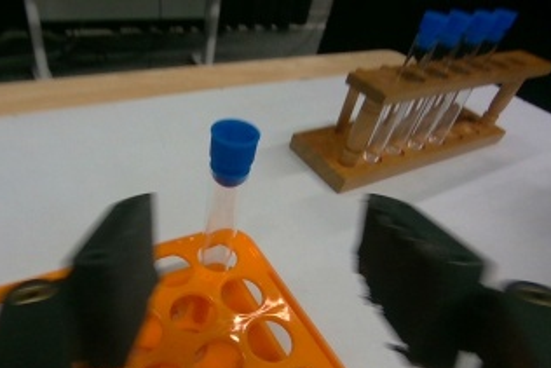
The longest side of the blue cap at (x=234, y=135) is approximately 2.2 centimetres.
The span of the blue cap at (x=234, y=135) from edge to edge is 1.4 centimetres.
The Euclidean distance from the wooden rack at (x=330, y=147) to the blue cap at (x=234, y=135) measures 21.4 centimetres.
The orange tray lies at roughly 14.2 centimetres from the camera.
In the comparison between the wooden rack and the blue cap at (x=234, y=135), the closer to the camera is the blue cap.
